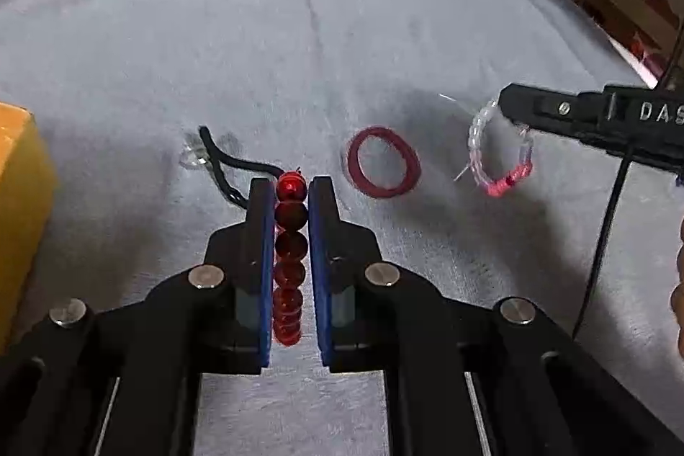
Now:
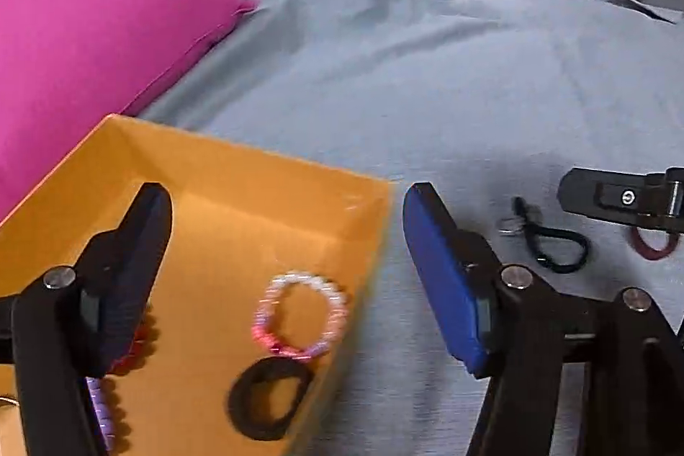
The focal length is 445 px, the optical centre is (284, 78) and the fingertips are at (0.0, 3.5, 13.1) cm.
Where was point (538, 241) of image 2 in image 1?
[226, 173]
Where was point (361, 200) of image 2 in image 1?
[12, 131]
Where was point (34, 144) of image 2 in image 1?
out of view
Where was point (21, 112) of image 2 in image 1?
out of view
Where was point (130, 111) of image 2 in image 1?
out of view
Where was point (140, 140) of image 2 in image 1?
out of view
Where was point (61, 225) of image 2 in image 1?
out of view
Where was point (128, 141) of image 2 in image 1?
out of view
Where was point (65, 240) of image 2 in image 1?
out of view
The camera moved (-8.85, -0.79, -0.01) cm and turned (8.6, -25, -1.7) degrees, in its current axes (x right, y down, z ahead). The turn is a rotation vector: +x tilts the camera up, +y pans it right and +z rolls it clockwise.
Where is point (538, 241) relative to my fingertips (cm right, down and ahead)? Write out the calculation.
Match in image 1: (226, 173)
Lens distortion: too large to triangulate
Depth ≈ 23.9 cm
Right of the camera ≈ 16.4 cm
Down from the camera ≈ 10.5 cm
From the fingertips = (right, down, depth) - fingertips = (16.4, 10.5, 23.9) - (0.0, 3.5, 13.1) = (16.4, 7.0, 10.8) cm
If I closed now, would that point be between the fingertips? no
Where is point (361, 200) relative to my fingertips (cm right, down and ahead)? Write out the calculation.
Match in image 1: (12, 131)
Lens distortion: too large to triangulate
Depth ≈ 23.1 cm
Right of the camera ≈ 4.2 cm
Down from the camera ≈ 6.6 cm
From the fingertips = (right, down, depth) - fingertips = (4.2, 6.6, 23.1) - (0.0, 3.5, 13.1) = (4.2, 3.1, 10.0) cm
If I closed now, would that point be between the fingertips? no
